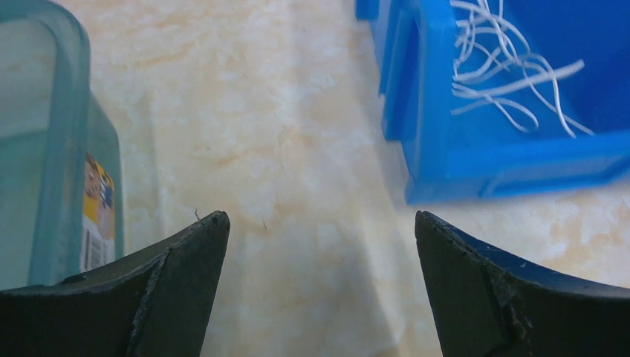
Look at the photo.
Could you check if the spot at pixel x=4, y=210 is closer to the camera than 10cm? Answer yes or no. no
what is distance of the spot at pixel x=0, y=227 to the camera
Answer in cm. Looks like 21.3cm.
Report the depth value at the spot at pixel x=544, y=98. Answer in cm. I'd say 23.3cm.
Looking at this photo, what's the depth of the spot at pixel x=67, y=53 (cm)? Roughly 16.8cm from the viewpoint.
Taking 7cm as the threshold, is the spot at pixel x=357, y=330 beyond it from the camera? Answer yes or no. yes
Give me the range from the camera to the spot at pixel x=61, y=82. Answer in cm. Approximately 15.6cm.
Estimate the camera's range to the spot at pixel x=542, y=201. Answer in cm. Estimated at 20.0cm.
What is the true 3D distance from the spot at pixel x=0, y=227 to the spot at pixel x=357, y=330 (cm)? I get 24.3cm.
